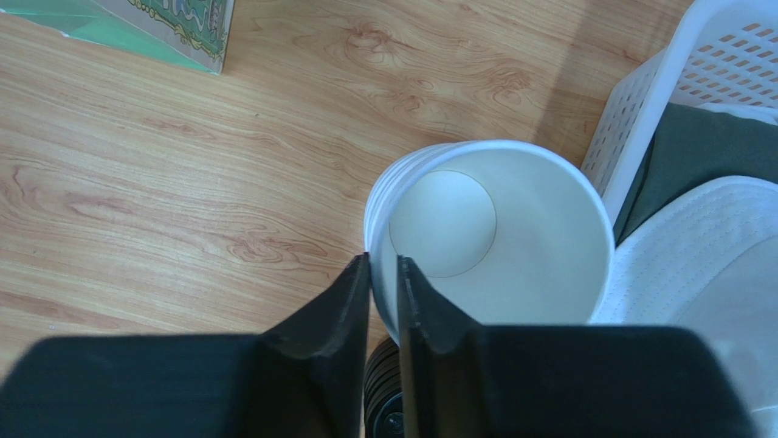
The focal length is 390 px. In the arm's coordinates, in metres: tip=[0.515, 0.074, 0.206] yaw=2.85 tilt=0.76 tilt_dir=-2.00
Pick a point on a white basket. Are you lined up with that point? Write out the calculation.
White basket: at (714, 67)
Going straight down, the gripper lands at: (358, 209)
Offset right in the picture ~ 0.261 m
Offset up in the picture ~ 0.105 m
Picture right, in the arm's axes = (cos(yaw), sin(yaw)) = (cos(2.85), sin(2.85)) = (-0.958, 0.287)
Picture up, in the arm's axes = (-sin(yaw), cos(yaw)) = (-0.287, -0.958)
Move = offset right * picture right + offset up * picture up = 0.261 * (-0.958, 0.287) + 0.105 * (-0.287, -0.958) = (-0.280, -0.026) m
Goal = tip + move = (0.515, 0.074) + (-0.280, -0.026) = (0.235, 0.048) m
Distance to move = sqrt((-0.280)**2 + (-0.026)**2) = 0.281 m
Lined up (within 0.02 m)? 0.281 >= 0.02, so no
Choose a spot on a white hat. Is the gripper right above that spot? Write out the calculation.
White hat: at (695, 260)
Going straight down, the gripper lands at: (358, 209)
Offset right in the picture ~ 0.195 m
Offset up in the picture ~ -0.022 m
Picture right, in the arm's axes = (cos(yaw), sin(yaw)) = (cos(2.85), sin(2.85)) = (-0.958, 0.287)
Picture up, in the arm's axes = (-sin(yaw), cos(yaw)) = (-0.287, -0.958)
Move = offset right * picture right + offset up * picture up = 0.195 * (-0.958, 0.287) + (-0.022) * (-0.287, -0.958) = (-0.180, 0.077) m
Goal = tip + move = (0.515, 0.074) + (-0.180, 0.077) = (0.335, 0.151) m
Distance to move = sqrt((-0.180)**2 + 0.077**2) = 0.196 m
Lined up (within 0.02 m)? 0.196 >= 0.02, so no
